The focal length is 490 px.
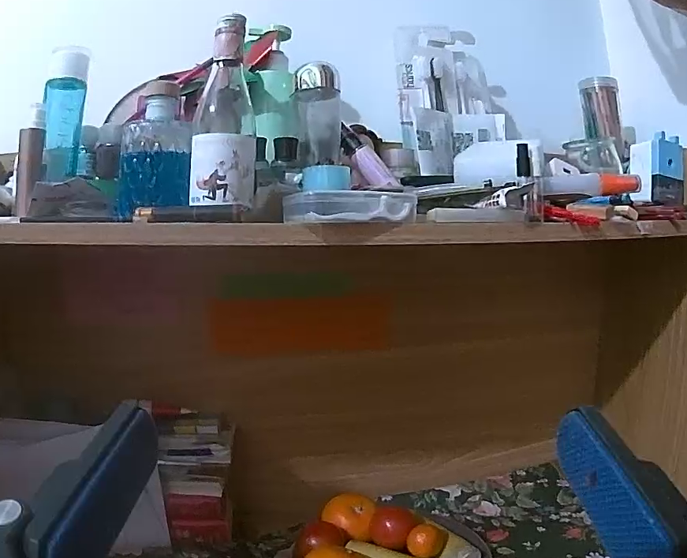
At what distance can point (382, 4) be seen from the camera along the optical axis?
0.538 m

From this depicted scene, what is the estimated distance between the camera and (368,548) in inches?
16.11

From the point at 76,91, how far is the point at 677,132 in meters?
0.690

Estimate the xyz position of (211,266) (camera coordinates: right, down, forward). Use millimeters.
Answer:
(-146, -14, 523)

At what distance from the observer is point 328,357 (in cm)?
55.6

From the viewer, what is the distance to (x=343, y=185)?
0.341m

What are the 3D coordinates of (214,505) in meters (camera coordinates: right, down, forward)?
(-0.132, 0.229, 0.442)

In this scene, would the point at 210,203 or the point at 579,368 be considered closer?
the point at 210,203

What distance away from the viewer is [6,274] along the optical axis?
1.544 ft

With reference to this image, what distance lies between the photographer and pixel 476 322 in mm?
585

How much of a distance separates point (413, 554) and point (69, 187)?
1.410 feet

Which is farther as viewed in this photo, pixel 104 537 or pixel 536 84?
pixel 536 84

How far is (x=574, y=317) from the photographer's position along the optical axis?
1.999ft

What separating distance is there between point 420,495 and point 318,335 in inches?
9.55

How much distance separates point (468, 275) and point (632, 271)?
222 millimetres

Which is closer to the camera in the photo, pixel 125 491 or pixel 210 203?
pixel 125 491

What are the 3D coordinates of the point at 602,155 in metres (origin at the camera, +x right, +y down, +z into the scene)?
(0.286, -0.136, 0.470)

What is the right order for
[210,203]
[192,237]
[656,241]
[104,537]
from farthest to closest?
1. [656,241]
2. [210,203]
3. [192,237]
4. [104,537]

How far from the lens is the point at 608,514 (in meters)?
0.077

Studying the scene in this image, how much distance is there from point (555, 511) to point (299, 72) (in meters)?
0.575

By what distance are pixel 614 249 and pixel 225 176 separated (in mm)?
512

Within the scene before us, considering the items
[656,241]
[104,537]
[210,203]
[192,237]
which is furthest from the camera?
[656,241]

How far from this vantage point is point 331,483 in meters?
0.570
